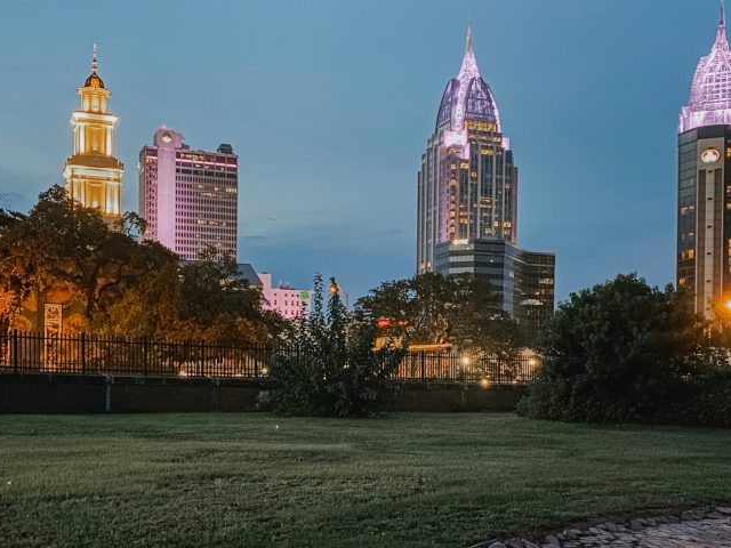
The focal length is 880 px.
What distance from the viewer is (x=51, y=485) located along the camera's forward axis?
7303 millimetres

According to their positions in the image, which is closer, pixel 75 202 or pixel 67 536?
pixel 67 536

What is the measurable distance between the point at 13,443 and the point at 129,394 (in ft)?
32.2

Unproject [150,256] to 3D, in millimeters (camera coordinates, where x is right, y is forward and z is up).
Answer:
(-9497, 39157, 780)

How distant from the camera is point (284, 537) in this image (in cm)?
570

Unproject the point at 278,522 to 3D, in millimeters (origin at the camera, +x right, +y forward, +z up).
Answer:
(-604, 6122, -1717)

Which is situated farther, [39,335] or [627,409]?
[39,335]

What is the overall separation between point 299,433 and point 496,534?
8265mm

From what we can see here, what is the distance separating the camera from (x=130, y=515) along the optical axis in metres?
6.23

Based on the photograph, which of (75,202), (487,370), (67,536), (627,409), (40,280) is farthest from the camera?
(75,202)

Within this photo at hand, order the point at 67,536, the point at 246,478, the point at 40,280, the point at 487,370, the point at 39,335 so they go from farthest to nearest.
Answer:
the point at 40,280
the point at 487,370
the point at 39,335
the point at 246,478
the point at 67,536

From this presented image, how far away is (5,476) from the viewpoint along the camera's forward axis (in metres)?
7.83

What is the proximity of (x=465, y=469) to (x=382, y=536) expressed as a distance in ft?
11.5

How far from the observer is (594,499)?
7.41m

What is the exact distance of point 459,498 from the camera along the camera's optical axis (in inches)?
283

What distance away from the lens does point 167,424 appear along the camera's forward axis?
1536 cm

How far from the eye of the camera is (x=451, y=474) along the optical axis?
8.72 m

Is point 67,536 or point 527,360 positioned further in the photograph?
point 527,360

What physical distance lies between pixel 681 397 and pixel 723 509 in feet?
42.4

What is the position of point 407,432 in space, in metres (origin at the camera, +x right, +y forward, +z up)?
(0.70, 14.85, -2.66)

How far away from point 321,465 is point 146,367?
1527 centimetres

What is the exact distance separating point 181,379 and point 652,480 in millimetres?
14648

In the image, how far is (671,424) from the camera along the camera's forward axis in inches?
755
